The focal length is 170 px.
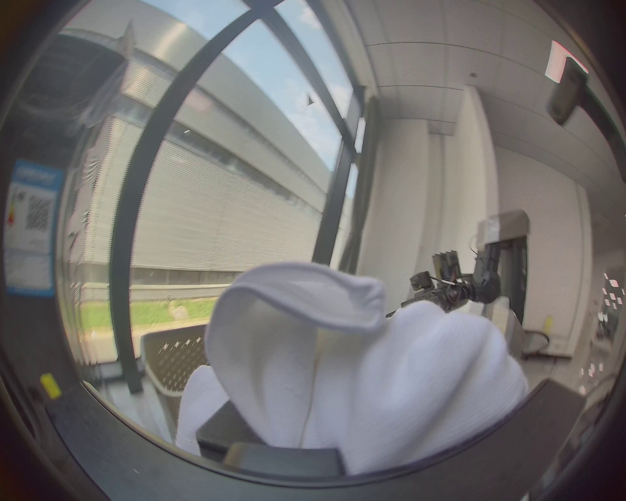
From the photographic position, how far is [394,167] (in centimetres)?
183.3

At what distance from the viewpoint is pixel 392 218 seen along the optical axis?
1.825m

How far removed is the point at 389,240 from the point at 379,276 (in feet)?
1.379

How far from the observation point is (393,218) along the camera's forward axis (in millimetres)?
1819

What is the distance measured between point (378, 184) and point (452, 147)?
1229mm

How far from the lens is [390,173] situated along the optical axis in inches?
73.10

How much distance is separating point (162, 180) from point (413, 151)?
2.419 metres

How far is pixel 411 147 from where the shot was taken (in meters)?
1.748

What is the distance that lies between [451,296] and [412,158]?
7.112 ft

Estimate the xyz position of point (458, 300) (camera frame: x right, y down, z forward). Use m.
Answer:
(0.253, 0.084, 0.235)

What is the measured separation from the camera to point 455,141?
1.620 meters

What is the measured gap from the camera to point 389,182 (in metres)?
1.856

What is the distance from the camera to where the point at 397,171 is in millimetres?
1820

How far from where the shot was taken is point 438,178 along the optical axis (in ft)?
5.753

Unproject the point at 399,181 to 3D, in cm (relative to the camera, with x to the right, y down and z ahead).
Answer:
(102.0, -83.3, 180.7)

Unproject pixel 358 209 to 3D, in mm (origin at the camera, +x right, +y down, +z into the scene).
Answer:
(464, -438, 1690)
